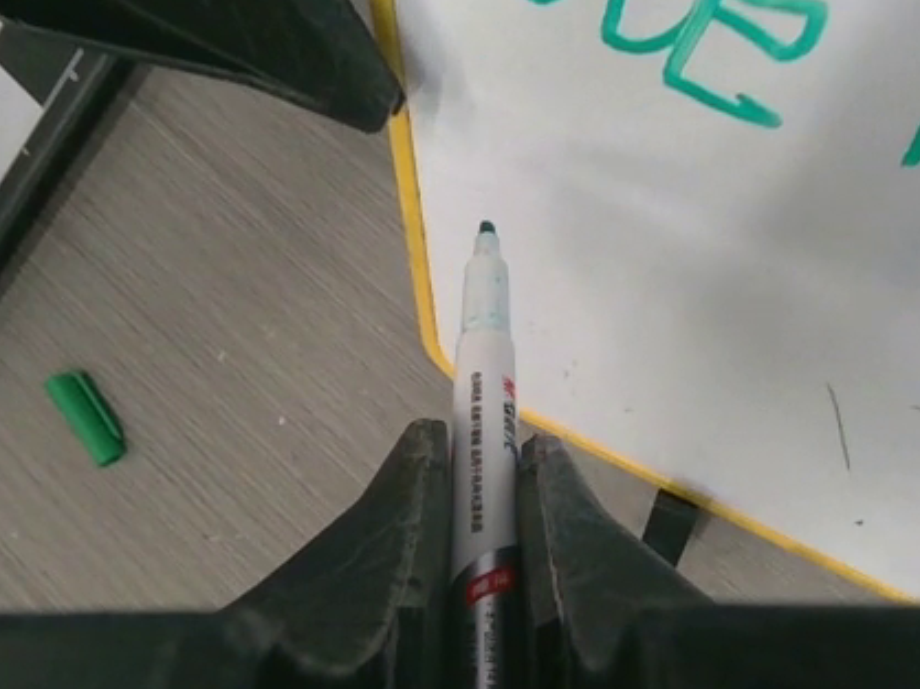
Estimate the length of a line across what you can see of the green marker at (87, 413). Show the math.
Physical size ≈ 4.0 cm
Edge pixels: (62, 375), (118, 459)
Apparent size = √((118 - 62)² + (459 - 375)²) = 101 px
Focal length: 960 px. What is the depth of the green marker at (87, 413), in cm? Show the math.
Depth = focal length × physical size / apparent size = 960 × 4.0 / 101 = 38.0 cm
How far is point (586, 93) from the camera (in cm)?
17.8
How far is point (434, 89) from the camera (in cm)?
19.9
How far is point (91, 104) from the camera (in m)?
0.359
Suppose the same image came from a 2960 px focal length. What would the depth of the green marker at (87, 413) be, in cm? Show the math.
Depth = focal length × physical size / apparent size = 2960 × 4.0 / 101 = 117.2 cm
